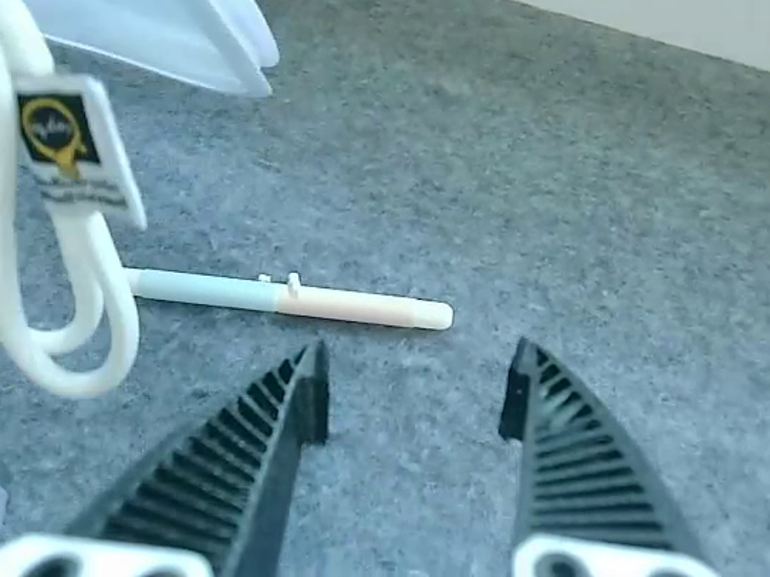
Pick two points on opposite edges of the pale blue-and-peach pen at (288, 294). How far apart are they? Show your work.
Real size: about 1.6 cm
Edges: (287, 313), (291, 273)
Size in pixels = sqrt((291 - 287)^2 + (313 - 273)^2) = 40 px
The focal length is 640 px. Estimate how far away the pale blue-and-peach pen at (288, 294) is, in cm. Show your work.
Distance = focal length * real size / size in pixels = 640 * 1.6 / 40 = 25.6 cm
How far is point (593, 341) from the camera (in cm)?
26.7
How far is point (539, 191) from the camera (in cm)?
32.5
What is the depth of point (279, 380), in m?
0.115
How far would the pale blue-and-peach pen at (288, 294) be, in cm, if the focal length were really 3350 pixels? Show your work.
Distance = focal length * real size / size in pixels = 3350 * 1.6 / 40 = 134.0 cm
